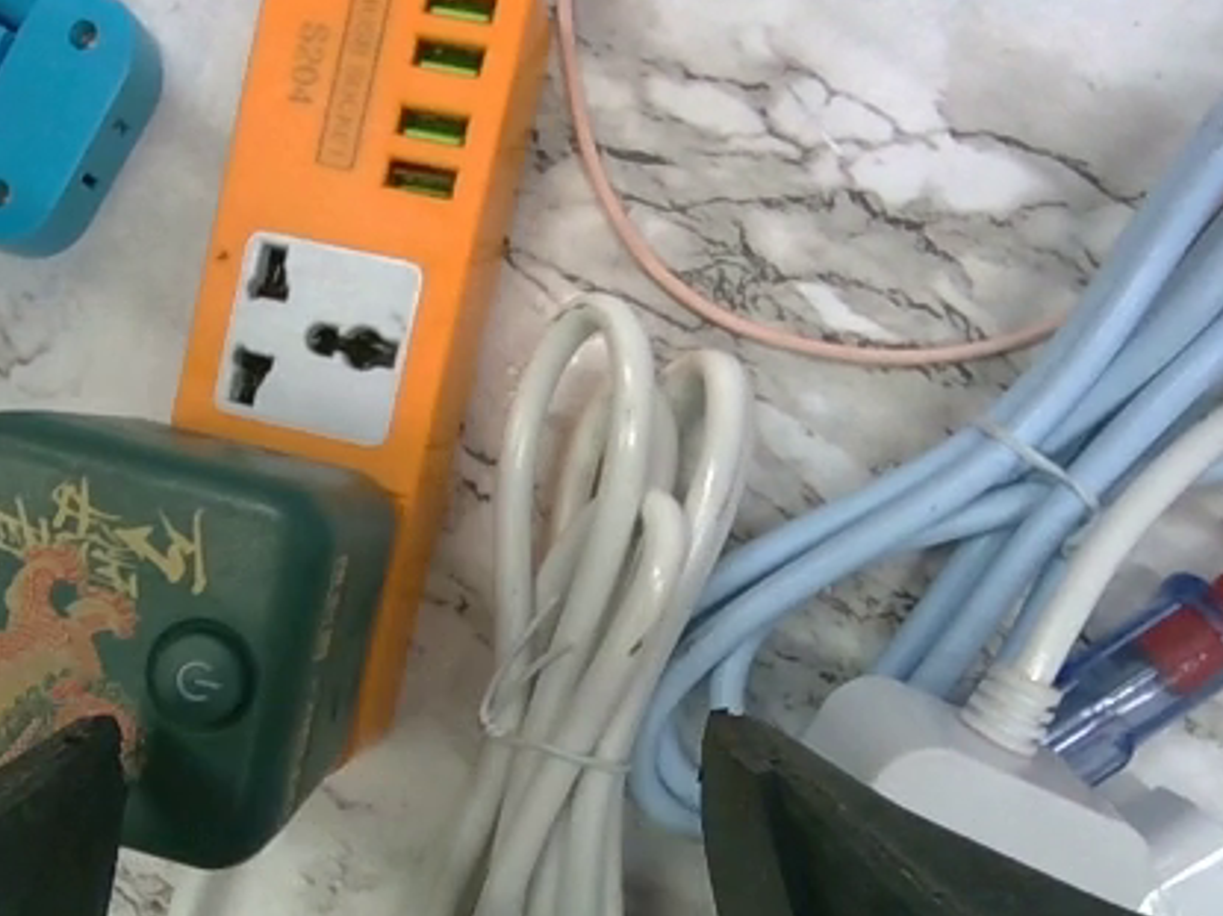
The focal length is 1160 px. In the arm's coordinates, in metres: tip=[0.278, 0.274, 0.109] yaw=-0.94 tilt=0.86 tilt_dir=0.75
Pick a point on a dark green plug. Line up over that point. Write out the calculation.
Dark green plug: pixel (163, 578)
Spot straight below the gripper: (479, 694)
Gap right in the picture ~ -0.035 m
Gap up in the picture ~ 0.022 m
Picture right, in the arm's axes = (cos(yaw), sin(yaw)) = (cos(-0.94), sin(-0.94)) = (0.590, -0.808)
Picture up, in the arm's axes = (-sin(yaw), cos(yaw)) = (0.808, 0.590)
Move = gap right * picture right + gap up * picture up = -0.035 * (0.590, -0.808) + 0.022 * (0.808, 0.590) = (-0.003, 0.041) m
Goal = tip + move = (0.278, 0.274) + (-0.003, 0.041) = (0.275, 0.315) m
Distance to move = sqrt((-0.003)**2 + 0.041**2) = 0.041 m
Lined up before moving (within 0.02 m)? 0.041 >= 0.02, so no
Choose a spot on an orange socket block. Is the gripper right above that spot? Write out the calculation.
Orange socket block: pixel (399, 54)
Spot straight below the gripper: (479, 694)
Gap right in the picture ~ -0.012 m
Gap up in the picture ~ 0.115 m
Picture right, in the arm's axes = (cos(yaw), sin(yaw)) = (cos(-0.94), sin(-0.94)) = (0.590, -0.808)
Picture up, in the arm's axes = (-sin(yaw), cos(yaw)) = (0.808, 0.590)
Move = gap right * picture right + gap up * picture up = -0.012 * (0.590, -0.808) + 0.115 * (0.808, 0.590) = (0.086, 0.078) m
Goal = tip + move = (0.278, 0.274) + (0.086, 0.078) = (0.364, 0.352) m
Distance to move = sqrt(0.086**2 + 0.078**2) = 0.116 m
Lined up (within 0.02 m)? 0.116 >= 0.02, so no
